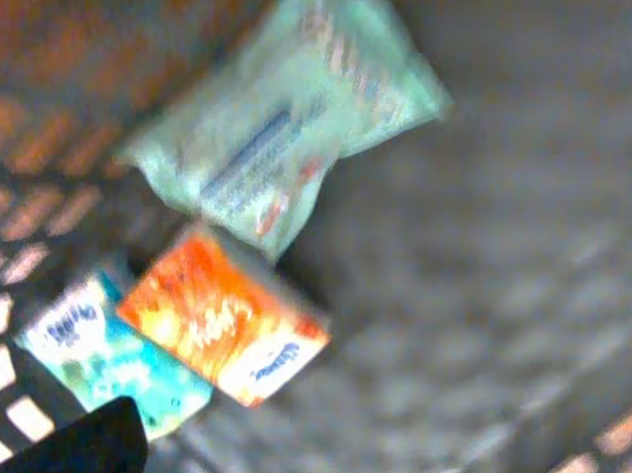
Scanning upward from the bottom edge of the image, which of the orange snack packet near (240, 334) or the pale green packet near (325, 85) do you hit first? The orange snack packet
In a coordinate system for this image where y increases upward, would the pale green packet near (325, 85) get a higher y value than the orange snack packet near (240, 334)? Yes
